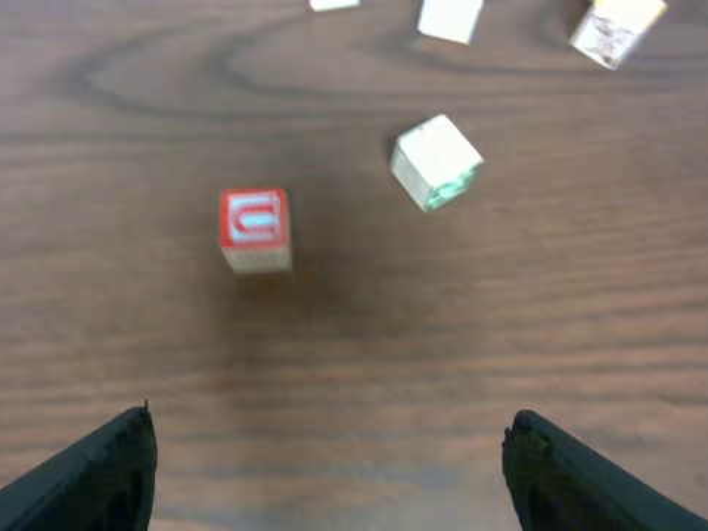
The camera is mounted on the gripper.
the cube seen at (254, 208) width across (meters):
0.03
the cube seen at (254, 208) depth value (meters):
0.22
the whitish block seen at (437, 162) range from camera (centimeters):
24
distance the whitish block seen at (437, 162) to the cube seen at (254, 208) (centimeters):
9
